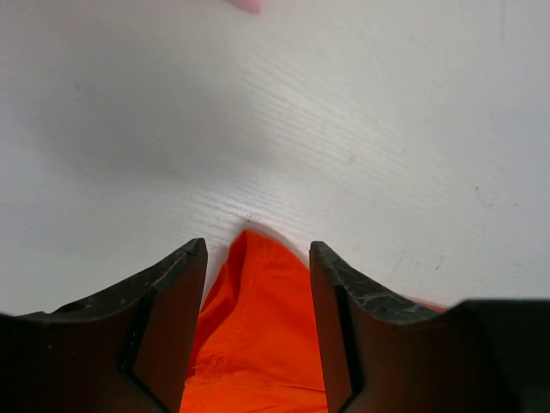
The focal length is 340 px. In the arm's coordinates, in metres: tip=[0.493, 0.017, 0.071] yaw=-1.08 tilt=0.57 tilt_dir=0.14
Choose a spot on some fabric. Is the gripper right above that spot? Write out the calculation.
Fabric: pixel (254, 361)
Where the gripper would land: (241, 209)
Gap right in the image ≈ 0.006 m
Gap up in the image ≈ -0.113 m
Image right, in the arm's axes = (cos(yaw), sin(yaw)) = (cos(-1.08), sin(-1.08)) = (0.471, -0.882)
Image up, in the arm's axes = (-sin(yaw), cos(yaw)) = (0.882, 0.471)
Move = gap right × image right + gap up × image up = 0.006 × (0.471, -0.882) + (-0.113) × (0.882, 0.471) = (-0.097, -0.059) m
Target = tip + move = (0.493, 0.017) + (-0.097, -0.059) = (0.396, -0.042) m
Length of the move = √((-0.097)² + (-0.059)²) = 0.114 m
Lined up (within 0.02 m)? 0.114 ≥ 0.02, so no
